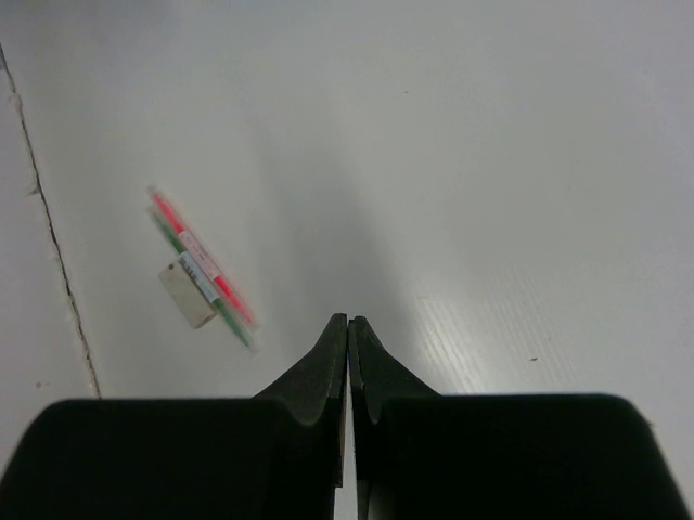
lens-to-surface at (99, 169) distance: 37 cm.
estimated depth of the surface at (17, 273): 36 cm.
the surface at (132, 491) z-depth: 3 cm.
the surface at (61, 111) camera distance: 38 cm.
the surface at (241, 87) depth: 37 cm.
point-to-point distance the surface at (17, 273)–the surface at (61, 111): 15 cm.
